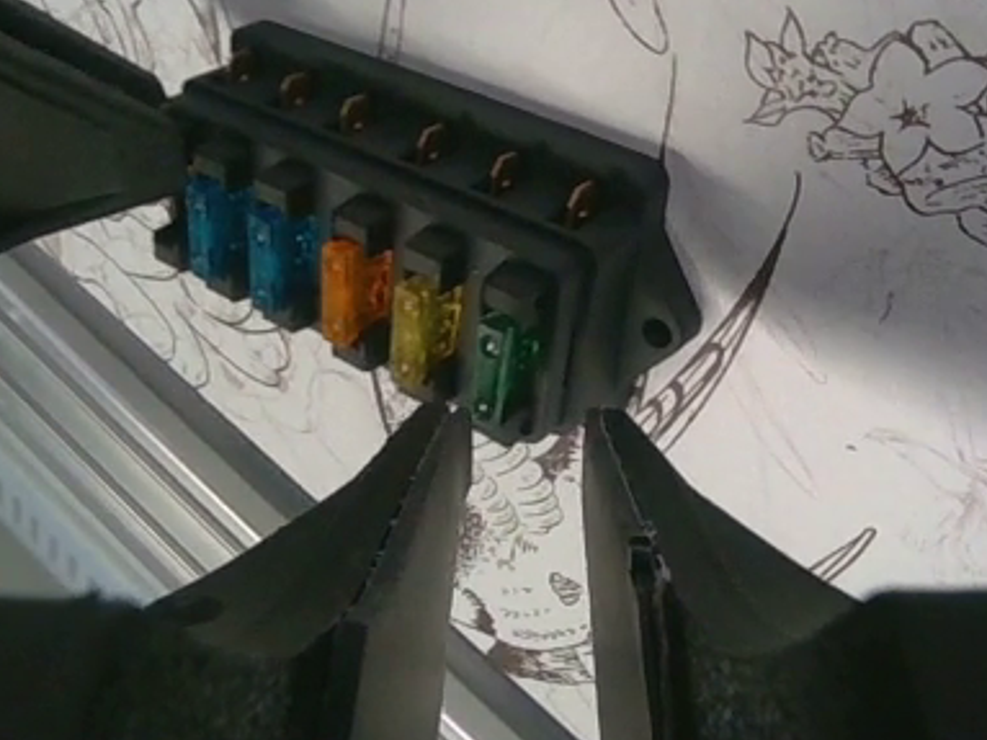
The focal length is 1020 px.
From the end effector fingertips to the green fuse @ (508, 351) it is 0.01 m.
